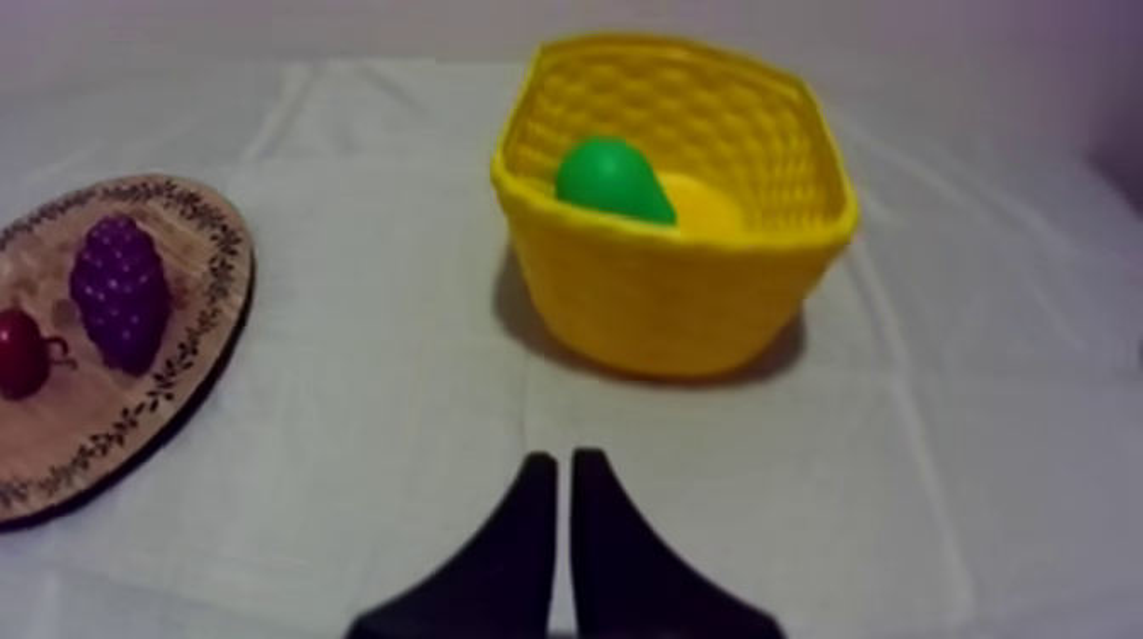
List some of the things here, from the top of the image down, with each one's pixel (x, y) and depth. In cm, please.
- green toy pear: [599, 174], 38.1 cm
- purple toy grapes: [119, 289], 29.9 cm
- yellow basket: [625, 294], 29.9 cm
- round wooden plate: [62, 444], 26.6 cm

